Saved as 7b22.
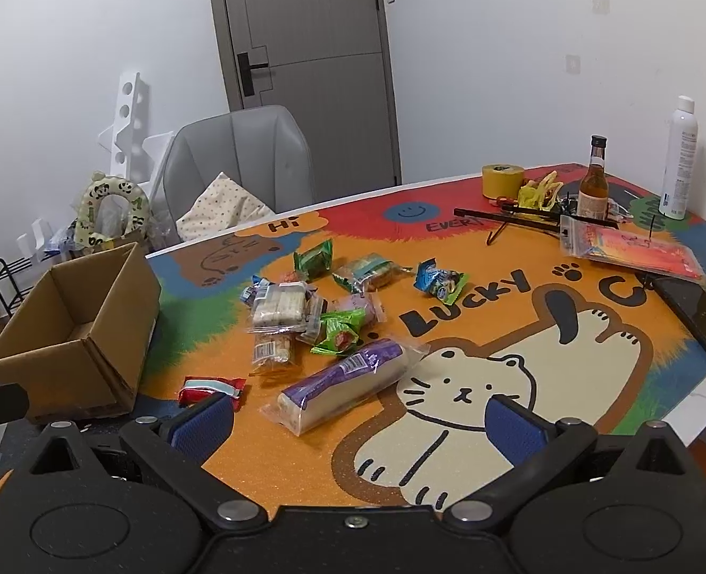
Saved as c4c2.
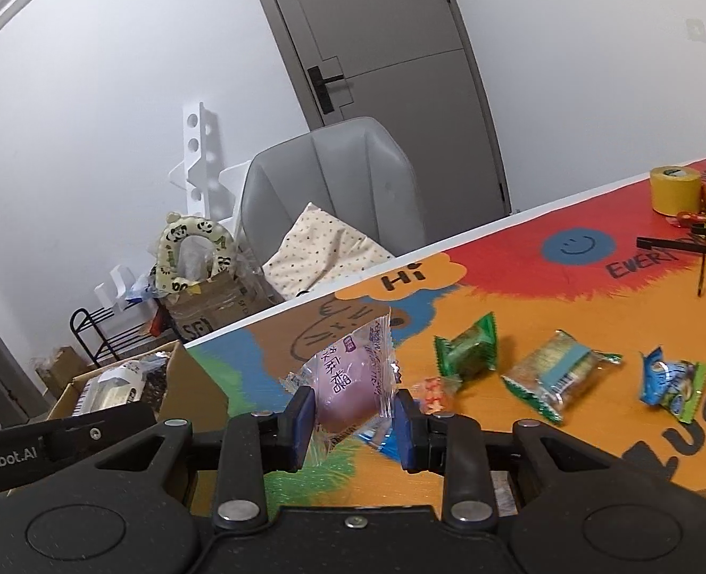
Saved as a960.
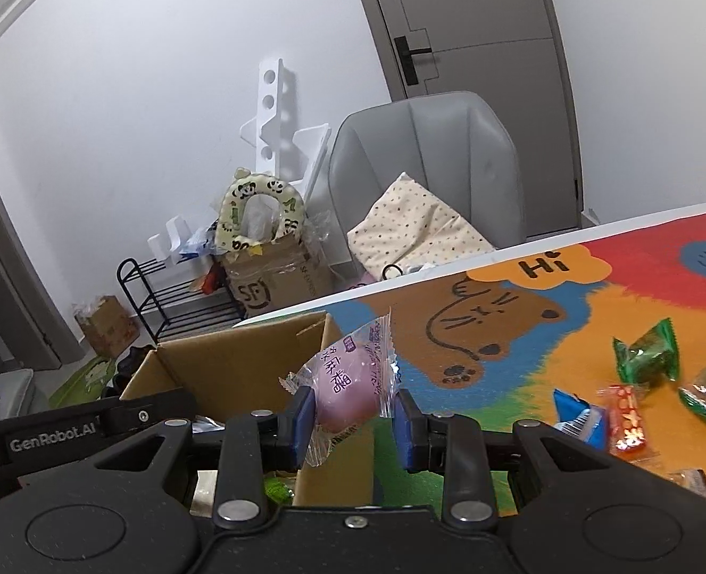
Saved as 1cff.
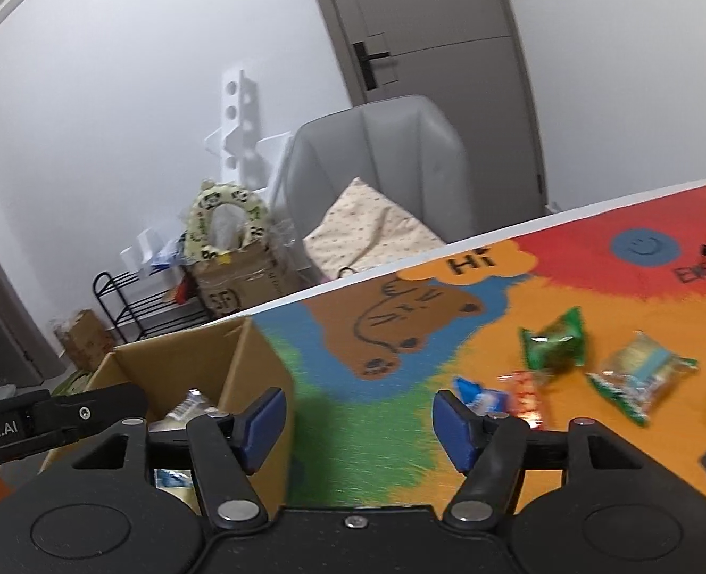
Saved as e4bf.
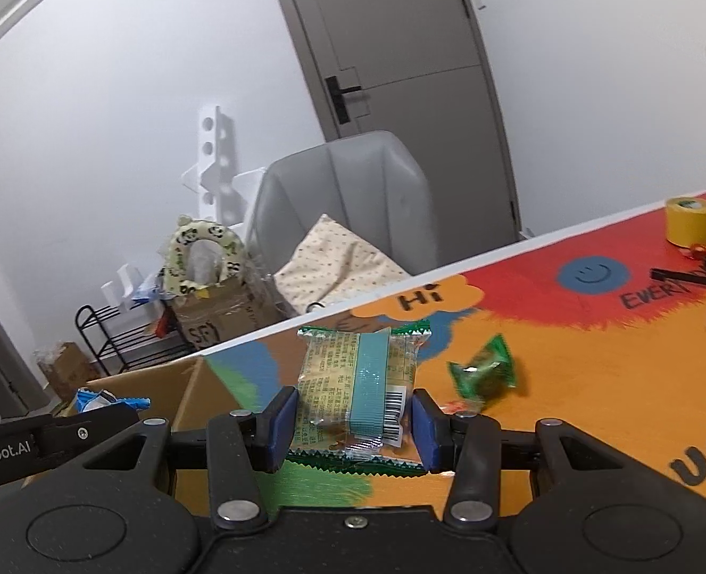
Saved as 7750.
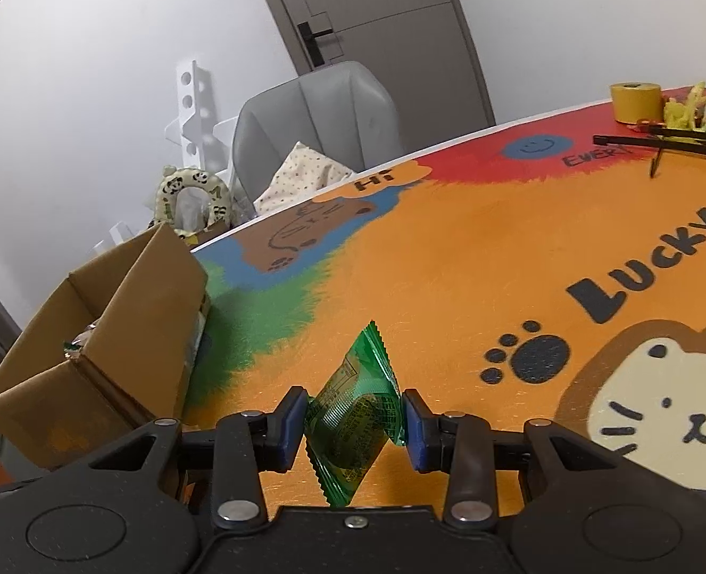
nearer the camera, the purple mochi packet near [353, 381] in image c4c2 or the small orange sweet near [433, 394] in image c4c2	the purple mochi packet
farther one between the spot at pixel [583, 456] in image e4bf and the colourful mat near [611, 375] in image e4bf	the colourful mat near [611, 375] in image e4bf
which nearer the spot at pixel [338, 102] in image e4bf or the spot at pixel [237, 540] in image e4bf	the spot at pixel [237, 540] in image e4bf
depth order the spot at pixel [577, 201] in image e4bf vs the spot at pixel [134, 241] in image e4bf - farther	the spot at pixel [134, 241] in image e4bf
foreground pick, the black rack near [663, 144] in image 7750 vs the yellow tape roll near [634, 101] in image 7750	the black rack
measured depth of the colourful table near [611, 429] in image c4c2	22 cm
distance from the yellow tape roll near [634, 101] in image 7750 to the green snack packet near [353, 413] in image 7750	55 cm
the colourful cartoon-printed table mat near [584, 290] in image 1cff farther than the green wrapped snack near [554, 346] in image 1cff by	8 cm
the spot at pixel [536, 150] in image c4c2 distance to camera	149 cm
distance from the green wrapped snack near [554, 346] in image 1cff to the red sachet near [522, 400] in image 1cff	6 cm
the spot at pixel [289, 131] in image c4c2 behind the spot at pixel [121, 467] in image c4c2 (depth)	170 cm
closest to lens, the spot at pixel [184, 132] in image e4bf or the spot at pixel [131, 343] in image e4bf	the spot at pixel [184, 132] in image e4bf
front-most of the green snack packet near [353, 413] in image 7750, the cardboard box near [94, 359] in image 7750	the green snack packet
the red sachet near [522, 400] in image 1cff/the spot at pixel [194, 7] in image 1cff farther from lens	the spot at pixel [194, 7] in image 1cff
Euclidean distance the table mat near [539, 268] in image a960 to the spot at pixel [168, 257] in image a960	183 cm
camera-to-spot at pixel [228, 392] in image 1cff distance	23 cm
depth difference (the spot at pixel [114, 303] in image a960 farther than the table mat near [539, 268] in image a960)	174 cm
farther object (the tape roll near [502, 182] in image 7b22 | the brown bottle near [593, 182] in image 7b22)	the tape roll
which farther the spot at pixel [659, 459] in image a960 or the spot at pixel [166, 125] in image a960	the spot at pixel [166, 125] in image a960
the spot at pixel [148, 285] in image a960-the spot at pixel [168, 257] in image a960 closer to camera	the spot at pixel [168, 257] in image a960
